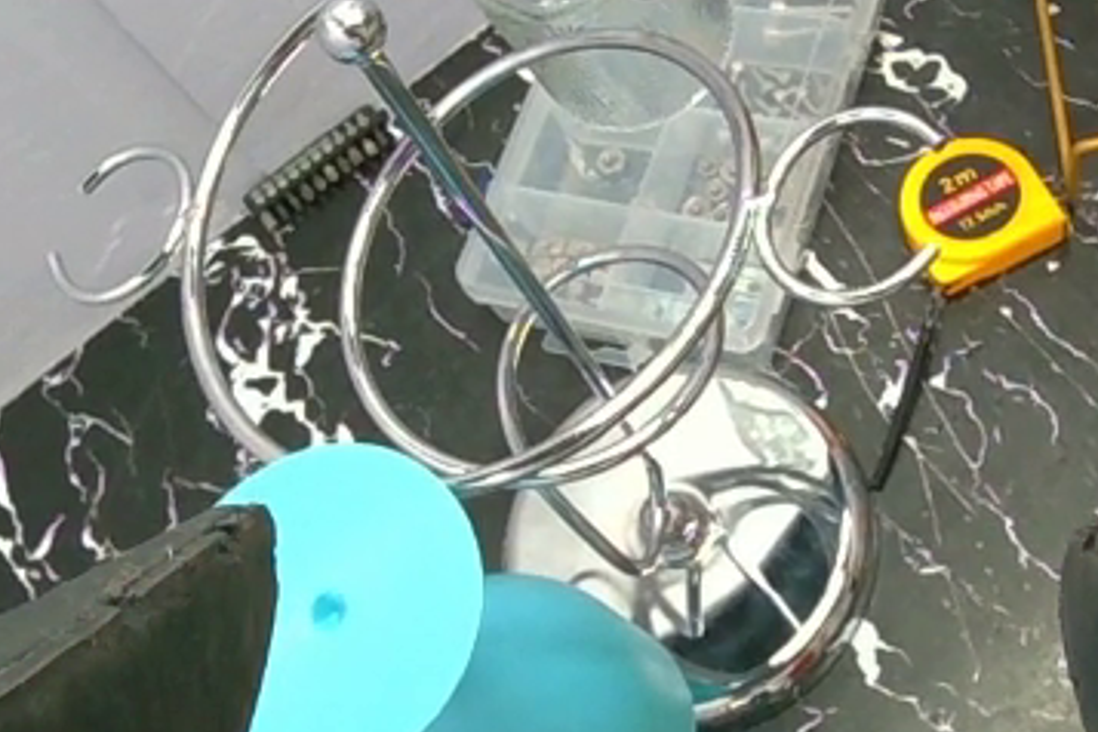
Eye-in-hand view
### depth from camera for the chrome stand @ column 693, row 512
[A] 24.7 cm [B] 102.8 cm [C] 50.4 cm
[C] 50.4 cm

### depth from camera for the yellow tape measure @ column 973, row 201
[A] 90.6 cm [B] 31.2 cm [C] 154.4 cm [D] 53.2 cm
[D] 53.2 cm

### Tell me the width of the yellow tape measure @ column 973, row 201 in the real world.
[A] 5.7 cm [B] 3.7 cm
[A] 5.7 cm

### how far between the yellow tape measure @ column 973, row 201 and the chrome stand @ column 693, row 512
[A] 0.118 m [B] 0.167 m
[B] 0.167 m

